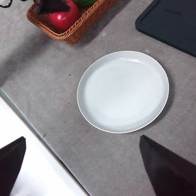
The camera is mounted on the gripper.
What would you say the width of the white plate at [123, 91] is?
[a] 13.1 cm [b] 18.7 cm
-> [b]
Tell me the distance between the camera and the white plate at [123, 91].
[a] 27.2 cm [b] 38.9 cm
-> [b]
